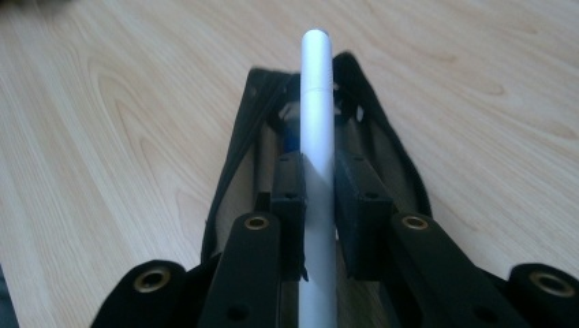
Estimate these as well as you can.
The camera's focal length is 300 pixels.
Input: What is the direct line distance between the white pen seen at <317, 137> and the spot at pixel <499, 33>, in millimeters?
Output: 220 mm
Input: Which is more close to camera, the spot at pixel <135, 192> or the spot at pixel <325, 183>?
Output: The spot at pixel <325, 183>
Input: What's the z-distance of the white pen seen at <317, 137> from the camera, in millimeters?
Output: 108 mm
Input: distance the spot at pixel <486, 119> and the spot at pixel <135, 192>
Use millimeters.
Output: 254 mm
Input: How far into the scene is the spot at pixel <18, 217>, counting from the camera, in millimeters?
Output: 220 mm
Input: Find the distance between the spot at pixel <499, 33> and the camera. Use millimeters.
Output: 232 mm
Input: How far into the scene is the spot at pixel <486, 119>, counting from the camera, in millimeters?
Output: 204 mm
Input: Is distance camera to the spot at pixel <351, 178> smaller than 100 mm? True or false?
Output: True
